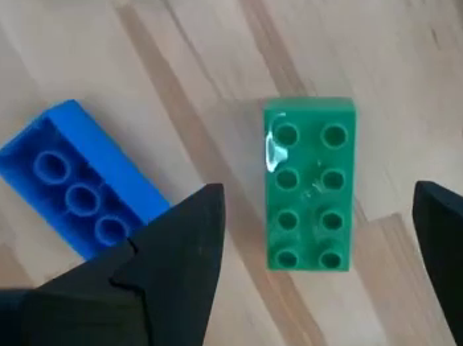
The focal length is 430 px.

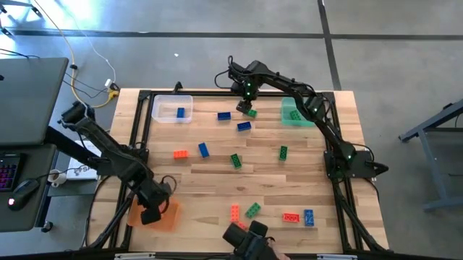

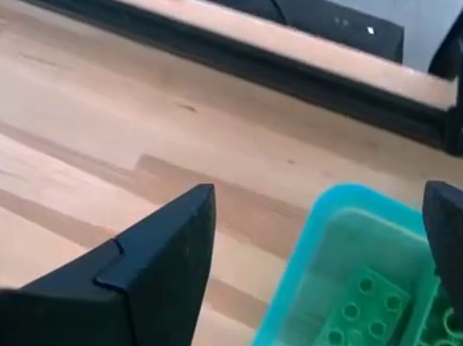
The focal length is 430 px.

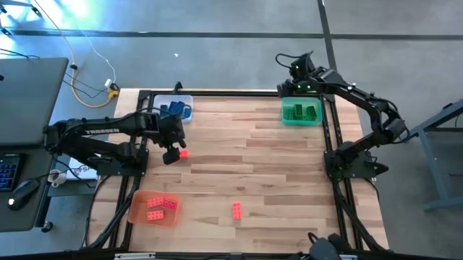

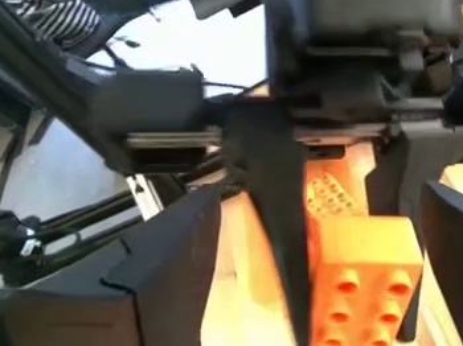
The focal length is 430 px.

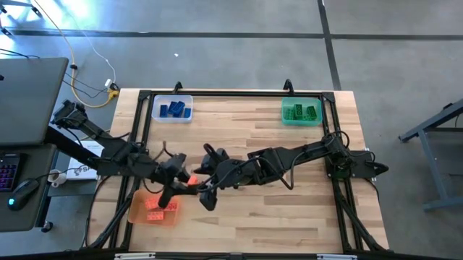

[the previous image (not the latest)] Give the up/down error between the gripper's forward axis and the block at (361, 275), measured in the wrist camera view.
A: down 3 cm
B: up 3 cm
A
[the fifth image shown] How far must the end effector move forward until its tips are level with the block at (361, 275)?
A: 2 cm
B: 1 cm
B
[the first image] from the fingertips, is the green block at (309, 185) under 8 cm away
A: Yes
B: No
A
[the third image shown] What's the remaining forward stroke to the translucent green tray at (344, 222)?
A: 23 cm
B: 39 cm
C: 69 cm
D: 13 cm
D
